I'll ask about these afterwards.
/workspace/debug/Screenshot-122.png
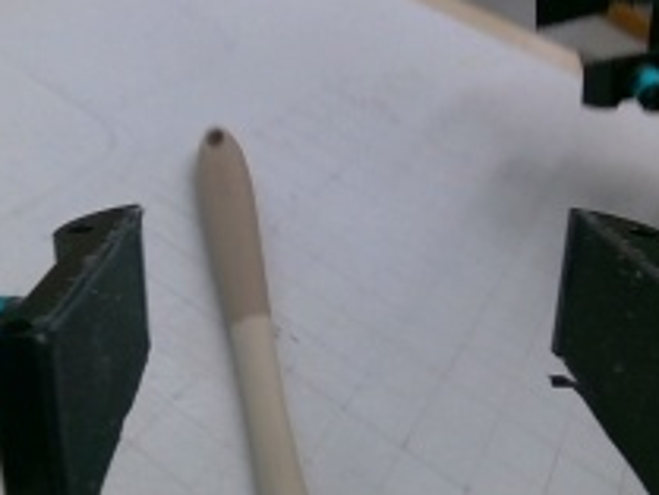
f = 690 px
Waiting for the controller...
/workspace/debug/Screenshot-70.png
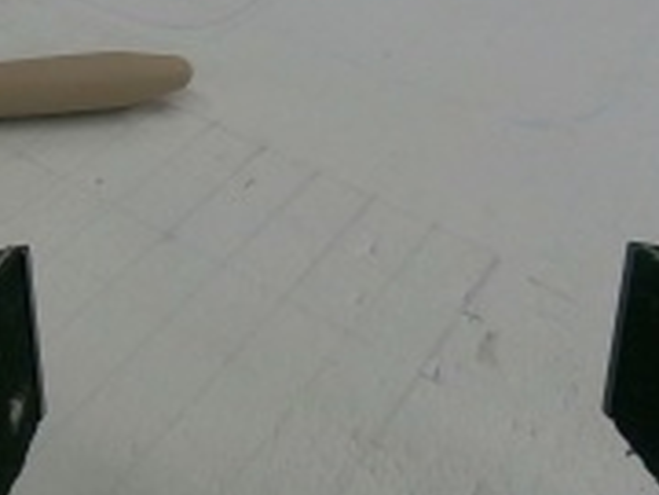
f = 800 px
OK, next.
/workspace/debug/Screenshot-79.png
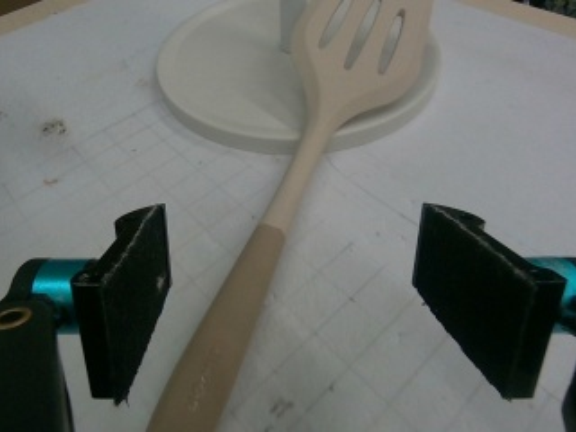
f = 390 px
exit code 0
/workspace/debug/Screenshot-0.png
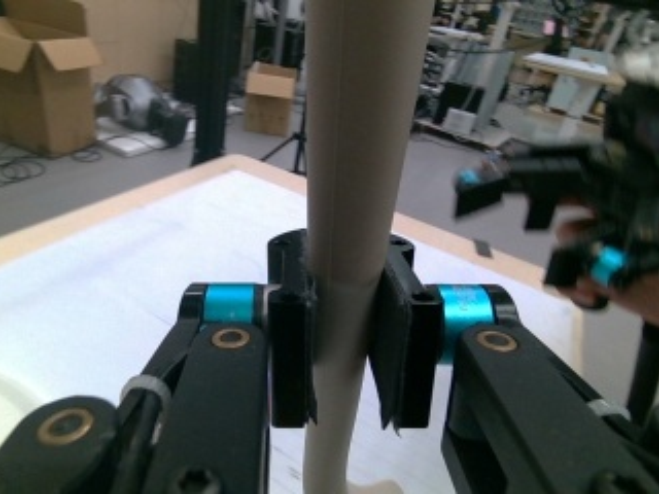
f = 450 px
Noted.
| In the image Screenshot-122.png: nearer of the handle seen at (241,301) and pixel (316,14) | The handle seen at (241,301) |
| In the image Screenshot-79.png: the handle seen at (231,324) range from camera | 15.6 cm |
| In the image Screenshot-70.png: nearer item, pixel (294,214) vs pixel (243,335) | Pixel (243,335) |
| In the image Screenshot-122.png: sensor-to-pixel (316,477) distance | 22.3 cm |
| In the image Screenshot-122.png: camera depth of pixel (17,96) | 32.3 cm |
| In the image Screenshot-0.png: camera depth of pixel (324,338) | 9.2 cm |
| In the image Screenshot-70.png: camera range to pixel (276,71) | 27.8 cm |
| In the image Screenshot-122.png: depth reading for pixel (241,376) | 24.1 cm |
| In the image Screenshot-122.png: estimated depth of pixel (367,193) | 34.5 cm |
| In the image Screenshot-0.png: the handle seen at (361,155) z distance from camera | 6.9 cm |
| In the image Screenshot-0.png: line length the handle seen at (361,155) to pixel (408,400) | 4.2 cm |
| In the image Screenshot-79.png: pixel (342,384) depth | 15.9 cm |
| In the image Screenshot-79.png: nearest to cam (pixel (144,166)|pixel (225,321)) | Pixel (225,321) |
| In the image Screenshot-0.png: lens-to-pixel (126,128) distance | 232.5 cm |
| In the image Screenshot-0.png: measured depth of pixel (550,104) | 460.6 cm |
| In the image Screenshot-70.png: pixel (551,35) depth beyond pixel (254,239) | 9.3 cm |
